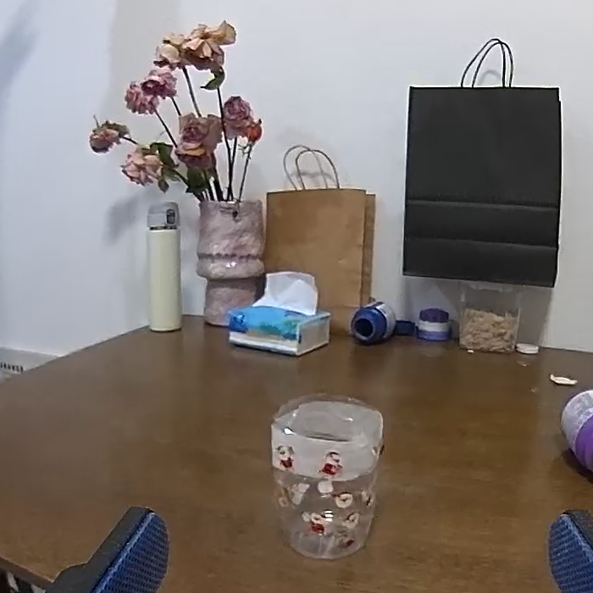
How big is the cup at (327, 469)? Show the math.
Real size ≈ 10.6 cm
Endpoints: (327, 396), (327, 558)
Size in pixels = 558 - 396 = 162 px
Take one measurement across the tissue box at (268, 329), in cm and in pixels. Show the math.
Real size ≈ 16.1 cm
Endpoints: (229, 326), (328, 334)
Size in pixels = √((328 - 229)² + (334 - 326)²) = 99 px
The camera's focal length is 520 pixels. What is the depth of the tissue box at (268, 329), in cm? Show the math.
Distance = focal length · real size / size in pixels = 520 · 16.1 / 99 = 84.6 cm
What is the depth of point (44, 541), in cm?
30.1
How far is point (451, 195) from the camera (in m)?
0.788
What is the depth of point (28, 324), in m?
1.243
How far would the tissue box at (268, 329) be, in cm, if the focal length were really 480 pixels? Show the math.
Distance = focal length · real size / size in pixels = 480 · 16.1 / 99 = 78.1 cm
